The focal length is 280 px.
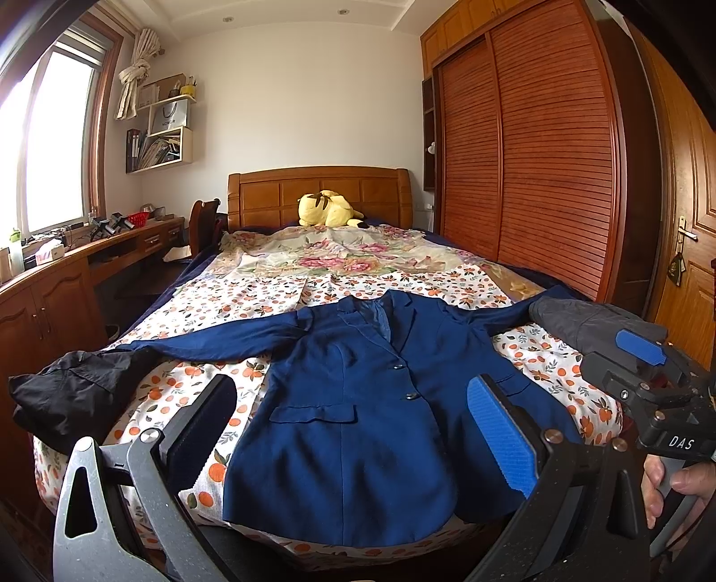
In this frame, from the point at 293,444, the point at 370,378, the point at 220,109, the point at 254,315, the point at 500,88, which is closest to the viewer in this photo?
the point at 293,444

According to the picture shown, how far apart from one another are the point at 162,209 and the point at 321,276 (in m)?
1.744

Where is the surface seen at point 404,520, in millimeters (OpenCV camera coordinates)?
(58, 234, 227)

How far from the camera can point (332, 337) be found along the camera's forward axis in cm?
61.7

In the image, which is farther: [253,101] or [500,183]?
[253,101]

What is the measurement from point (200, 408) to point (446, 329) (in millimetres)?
616

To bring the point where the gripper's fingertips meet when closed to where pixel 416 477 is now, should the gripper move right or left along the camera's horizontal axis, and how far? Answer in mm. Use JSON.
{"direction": "right", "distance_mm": 76}

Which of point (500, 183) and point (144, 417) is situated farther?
point (500, 183)

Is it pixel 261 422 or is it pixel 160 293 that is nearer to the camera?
pixel 261 422

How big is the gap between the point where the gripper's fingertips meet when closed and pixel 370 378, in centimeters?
35.4

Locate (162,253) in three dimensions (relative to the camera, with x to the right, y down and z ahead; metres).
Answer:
(-1.317, -0.348, 1.578)

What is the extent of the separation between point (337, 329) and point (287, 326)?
0.119 m

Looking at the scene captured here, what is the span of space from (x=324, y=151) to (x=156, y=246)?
141.9 centimetres

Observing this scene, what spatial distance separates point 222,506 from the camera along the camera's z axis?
8.45 inches

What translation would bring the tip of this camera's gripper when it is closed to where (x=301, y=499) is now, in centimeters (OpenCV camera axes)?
(-5.4, 18.0, 11.4)

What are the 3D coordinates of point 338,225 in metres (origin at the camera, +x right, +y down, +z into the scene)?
(-0.085, -0.532, 1.834)

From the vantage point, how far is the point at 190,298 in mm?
842

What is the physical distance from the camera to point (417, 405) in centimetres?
37.7

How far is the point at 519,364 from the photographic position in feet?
1.596

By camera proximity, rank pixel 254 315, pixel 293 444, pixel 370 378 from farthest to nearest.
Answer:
pixel 254 315 > pixel 370 378 > pixel 293 444

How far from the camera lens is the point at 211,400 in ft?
0.294

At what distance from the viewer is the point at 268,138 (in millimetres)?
1791

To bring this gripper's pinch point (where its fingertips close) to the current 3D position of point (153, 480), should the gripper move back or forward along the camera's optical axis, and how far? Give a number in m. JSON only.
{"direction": "back", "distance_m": 0.083}

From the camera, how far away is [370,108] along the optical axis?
5.985 feet

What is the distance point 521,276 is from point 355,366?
31.77 inches

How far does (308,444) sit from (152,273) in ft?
5.171

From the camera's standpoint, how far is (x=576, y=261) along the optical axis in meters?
0.771
